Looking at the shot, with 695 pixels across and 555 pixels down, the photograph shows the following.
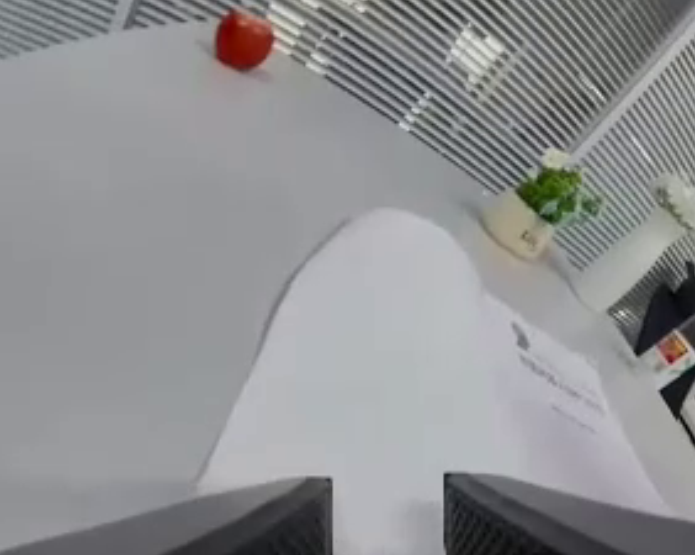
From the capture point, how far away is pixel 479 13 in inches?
27.67

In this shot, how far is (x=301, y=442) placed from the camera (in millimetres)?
150

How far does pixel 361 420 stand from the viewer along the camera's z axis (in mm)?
171

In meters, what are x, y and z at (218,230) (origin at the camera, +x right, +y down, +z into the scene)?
(-0.081, -0.029, 0.228)

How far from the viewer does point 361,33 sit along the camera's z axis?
0.742 metres

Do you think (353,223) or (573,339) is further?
(573,339)

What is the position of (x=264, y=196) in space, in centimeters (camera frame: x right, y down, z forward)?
(-6.5, -6.4, 28.7)

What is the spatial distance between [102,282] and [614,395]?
21.24 inches

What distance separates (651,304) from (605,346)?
78.9 cm

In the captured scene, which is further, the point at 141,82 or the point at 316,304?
the point at 141,82

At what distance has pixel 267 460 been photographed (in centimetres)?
13.9

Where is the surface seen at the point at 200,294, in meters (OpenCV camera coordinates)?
(-0.075, 0.009, 0.187)

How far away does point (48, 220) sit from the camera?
6.43 inches

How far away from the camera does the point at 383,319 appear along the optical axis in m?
0.233

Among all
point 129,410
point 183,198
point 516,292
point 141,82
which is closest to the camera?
point 129,410

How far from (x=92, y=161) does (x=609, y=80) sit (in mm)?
1101

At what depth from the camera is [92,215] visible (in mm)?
182

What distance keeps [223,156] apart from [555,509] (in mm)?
312

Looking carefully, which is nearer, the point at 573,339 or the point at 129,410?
the point at 129,410

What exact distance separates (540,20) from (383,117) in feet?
1.458

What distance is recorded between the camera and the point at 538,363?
1.001 ft

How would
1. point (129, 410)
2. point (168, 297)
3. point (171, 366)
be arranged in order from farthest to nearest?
point (168, 297) → point (171, 366) → point (129, 410)

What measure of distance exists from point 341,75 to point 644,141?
880 mm
